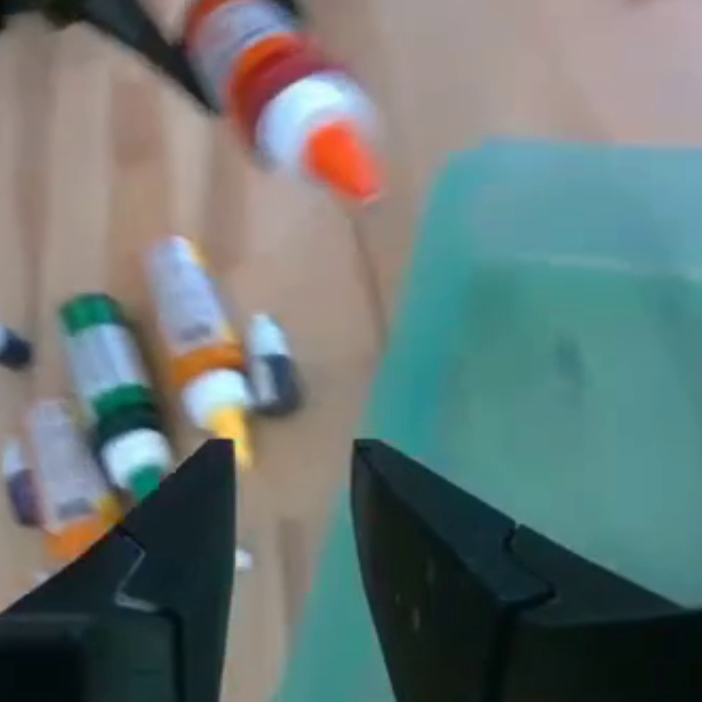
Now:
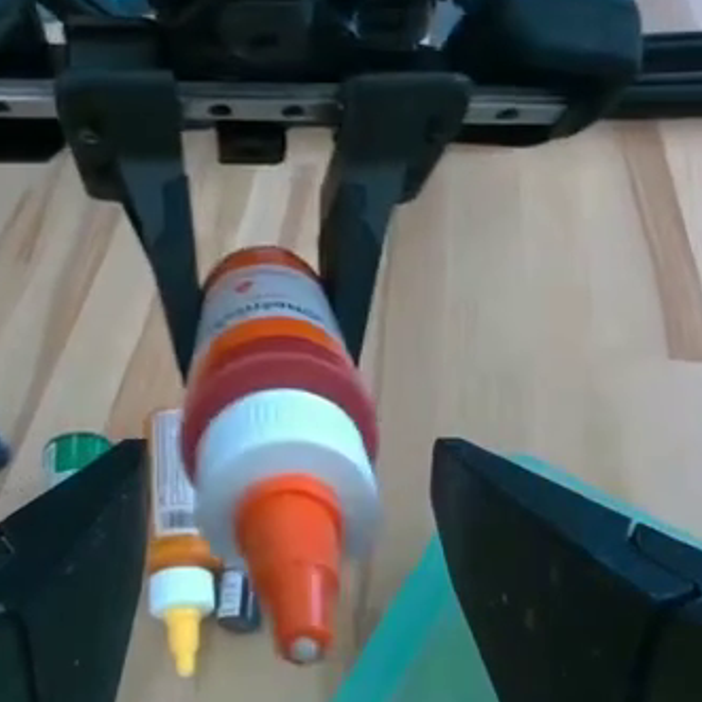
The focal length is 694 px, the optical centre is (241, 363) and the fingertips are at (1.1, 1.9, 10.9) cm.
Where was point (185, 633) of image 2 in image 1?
[233, 429]
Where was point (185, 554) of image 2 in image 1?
[209, 363]
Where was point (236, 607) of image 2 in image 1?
[272, 393]
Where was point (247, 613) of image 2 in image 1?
[283, 393]
